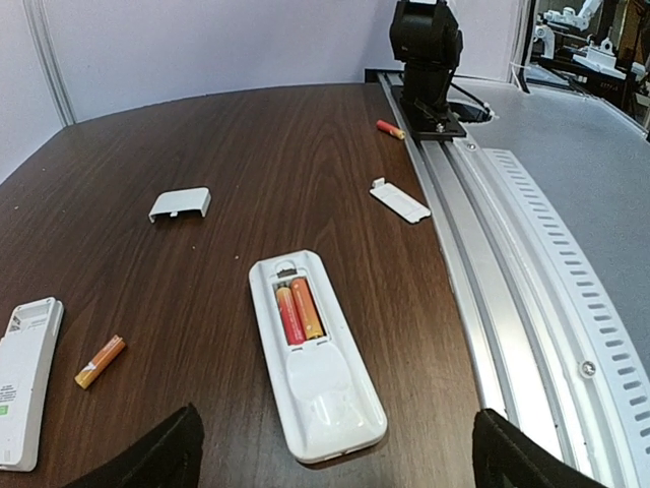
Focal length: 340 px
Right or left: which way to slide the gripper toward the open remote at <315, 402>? Relative to the end effector, the open remote at <315, 402> falls on the left.
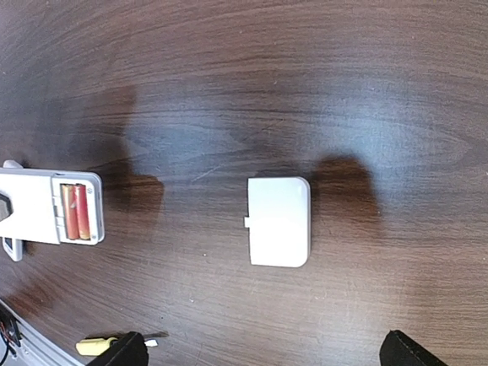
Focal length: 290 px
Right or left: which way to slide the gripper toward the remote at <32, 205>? Relative to the end effector, the remote at <32, 205> falls on the left.
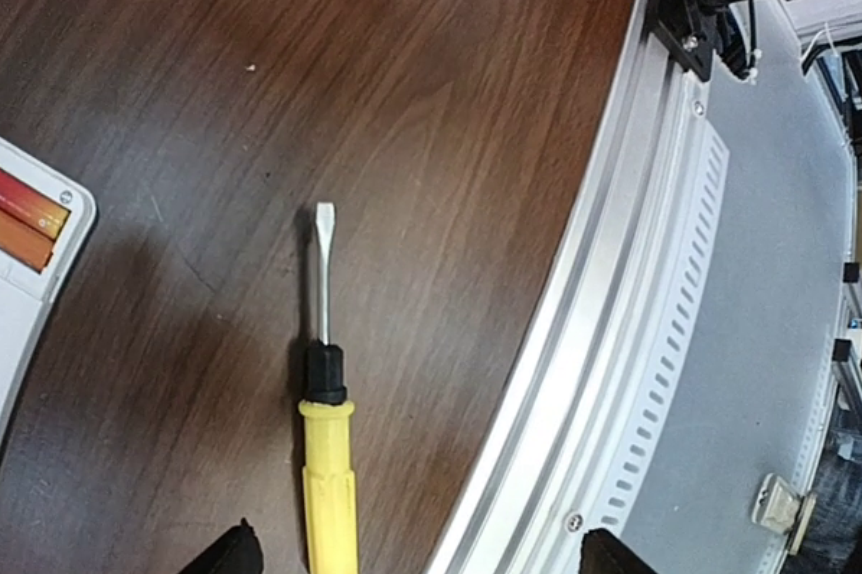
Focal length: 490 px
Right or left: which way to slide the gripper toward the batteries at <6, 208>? Relative to the end effector, the batteries at <6, 208> falls on the left.
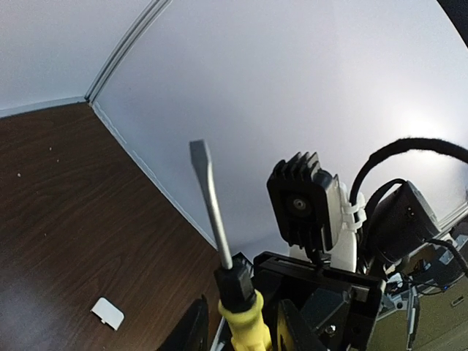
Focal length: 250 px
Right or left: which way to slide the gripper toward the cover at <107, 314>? Relative to the end effector, the cover at <107, 314> falls on the left.
